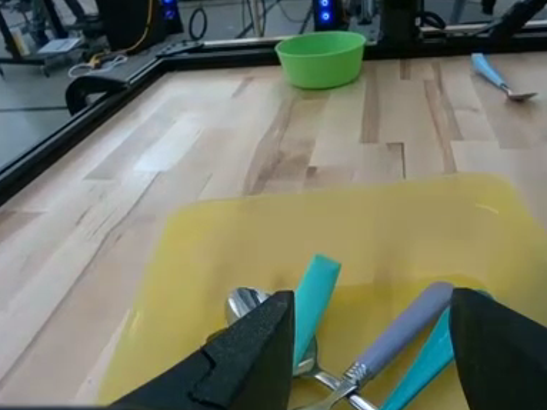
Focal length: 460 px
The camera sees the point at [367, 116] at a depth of 0.509 m.
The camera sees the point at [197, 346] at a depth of 0.262 m.
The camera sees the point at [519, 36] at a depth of 0.627 m.
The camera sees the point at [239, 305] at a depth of 0.256 m.
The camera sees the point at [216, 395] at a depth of 0.061 m.
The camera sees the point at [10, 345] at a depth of 0.294 m.
